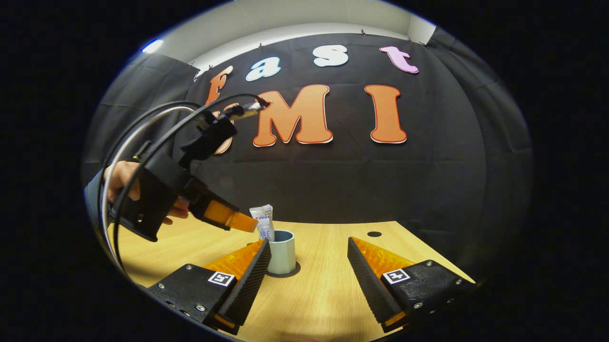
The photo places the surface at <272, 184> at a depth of 0.699m.
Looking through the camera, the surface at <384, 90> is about 0.514m away.
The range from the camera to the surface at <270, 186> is 0.702m.
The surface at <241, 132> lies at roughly 0.720m from the camera.
